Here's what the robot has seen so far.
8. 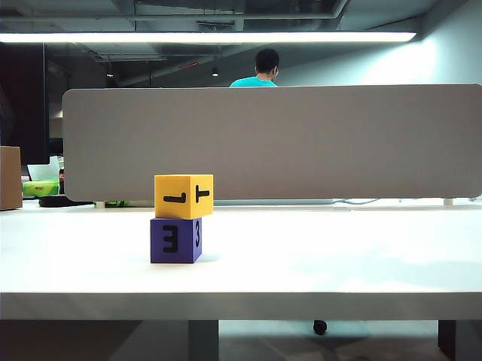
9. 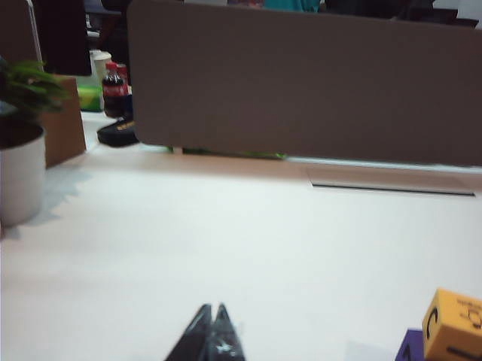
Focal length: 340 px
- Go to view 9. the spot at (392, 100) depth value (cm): 79
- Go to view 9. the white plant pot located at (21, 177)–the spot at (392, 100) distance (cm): 75
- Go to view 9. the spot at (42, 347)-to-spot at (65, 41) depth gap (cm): 57
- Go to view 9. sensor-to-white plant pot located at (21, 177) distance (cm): 51
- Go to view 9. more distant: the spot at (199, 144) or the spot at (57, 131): spot at (199, 144)
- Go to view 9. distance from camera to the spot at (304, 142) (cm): 83
